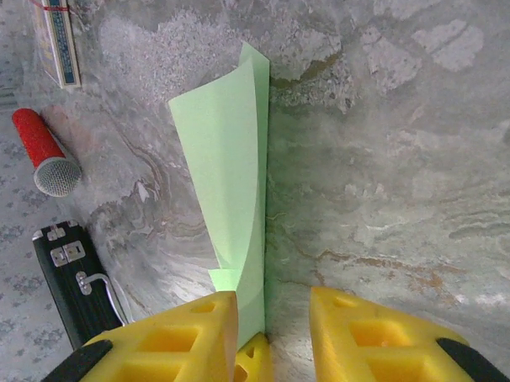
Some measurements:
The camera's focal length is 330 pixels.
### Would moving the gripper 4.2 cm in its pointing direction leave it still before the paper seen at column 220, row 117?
yes

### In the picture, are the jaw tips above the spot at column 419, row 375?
yes

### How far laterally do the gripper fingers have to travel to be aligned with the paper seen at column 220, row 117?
25 mm to the left

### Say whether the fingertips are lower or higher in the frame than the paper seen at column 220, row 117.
lower

